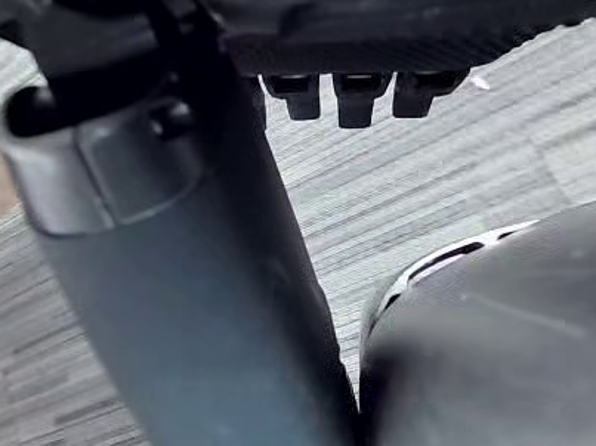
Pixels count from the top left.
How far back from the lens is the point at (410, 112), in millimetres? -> about 135 millimetres
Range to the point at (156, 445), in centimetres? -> about 7 centimetres
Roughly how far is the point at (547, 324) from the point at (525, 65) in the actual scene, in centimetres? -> about 58 centimetres
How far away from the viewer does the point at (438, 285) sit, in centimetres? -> about 11 centimetres
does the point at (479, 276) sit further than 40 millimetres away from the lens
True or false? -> true
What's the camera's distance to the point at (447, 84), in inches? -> about 4 inches
